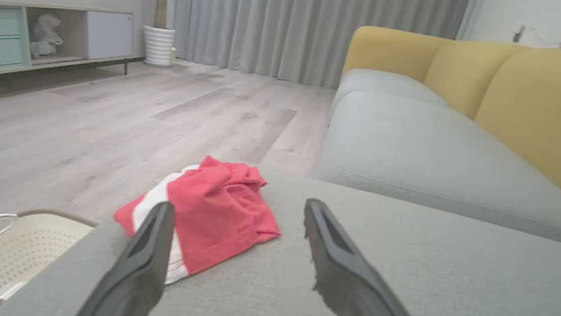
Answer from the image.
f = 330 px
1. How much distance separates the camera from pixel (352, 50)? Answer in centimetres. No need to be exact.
approx. 295 cm
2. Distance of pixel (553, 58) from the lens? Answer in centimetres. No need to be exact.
approx. 120 cm
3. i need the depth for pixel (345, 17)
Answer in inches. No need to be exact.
approx. 144 in
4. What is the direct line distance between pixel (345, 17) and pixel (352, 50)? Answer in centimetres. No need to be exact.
approx. 91 cm
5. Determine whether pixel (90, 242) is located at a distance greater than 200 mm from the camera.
yep
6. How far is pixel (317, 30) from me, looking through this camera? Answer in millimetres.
approx. 3750 mm
